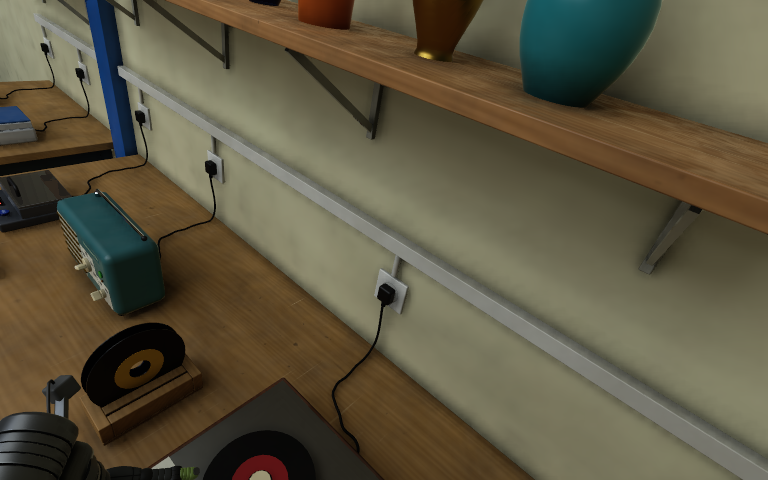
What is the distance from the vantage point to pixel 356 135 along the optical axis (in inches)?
33.76

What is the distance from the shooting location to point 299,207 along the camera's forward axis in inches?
42.35

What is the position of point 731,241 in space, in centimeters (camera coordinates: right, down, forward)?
(42.9, 0.2, 50.0)

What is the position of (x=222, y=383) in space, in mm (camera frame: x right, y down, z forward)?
(-354, 315, 888)

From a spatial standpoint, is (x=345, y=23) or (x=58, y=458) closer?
(x=58, y=458)

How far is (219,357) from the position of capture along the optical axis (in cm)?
94.2

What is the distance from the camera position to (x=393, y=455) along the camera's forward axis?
0.821 meters

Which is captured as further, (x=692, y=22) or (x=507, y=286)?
(x=507, y=286)

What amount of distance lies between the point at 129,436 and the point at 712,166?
3.157ft

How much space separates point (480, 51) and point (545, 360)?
538mm

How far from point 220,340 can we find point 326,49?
75.9 cm

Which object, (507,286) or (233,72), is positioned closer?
(507,286)

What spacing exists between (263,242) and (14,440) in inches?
35.80

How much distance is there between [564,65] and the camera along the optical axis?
39.2 centimetres

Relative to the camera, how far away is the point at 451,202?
75.3 centimetres

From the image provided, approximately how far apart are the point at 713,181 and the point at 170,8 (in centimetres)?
139.3

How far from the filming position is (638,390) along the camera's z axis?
61.1 cm

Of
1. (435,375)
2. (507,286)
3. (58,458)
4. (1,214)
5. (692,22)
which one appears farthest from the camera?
(1,214)

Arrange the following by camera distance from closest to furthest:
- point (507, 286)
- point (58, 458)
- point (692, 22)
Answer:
point (58, 458) → point (692, 22) → point (507, 286)

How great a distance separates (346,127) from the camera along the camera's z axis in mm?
869

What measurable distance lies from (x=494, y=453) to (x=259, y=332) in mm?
615

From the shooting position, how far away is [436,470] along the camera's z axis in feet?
2.661

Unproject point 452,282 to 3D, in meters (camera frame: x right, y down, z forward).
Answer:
(0.132, 0.082, 0.779)
